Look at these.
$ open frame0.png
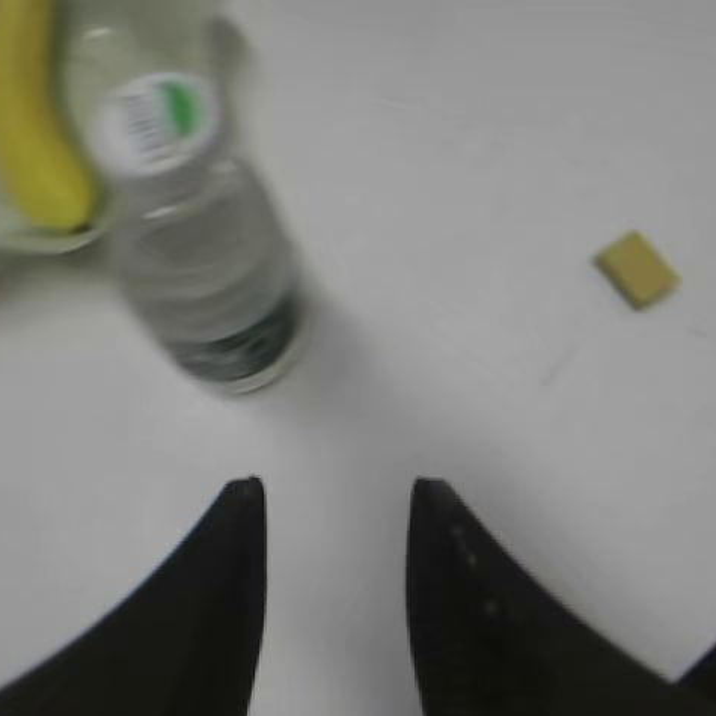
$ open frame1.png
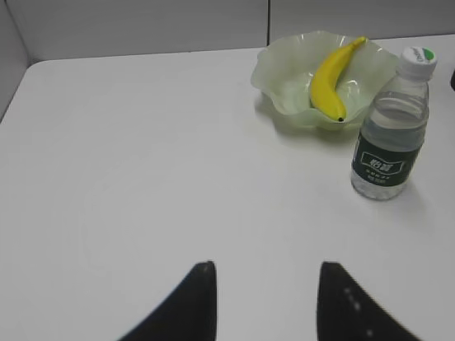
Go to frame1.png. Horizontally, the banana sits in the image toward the right.
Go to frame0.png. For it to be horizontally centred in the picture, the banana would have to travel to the right.
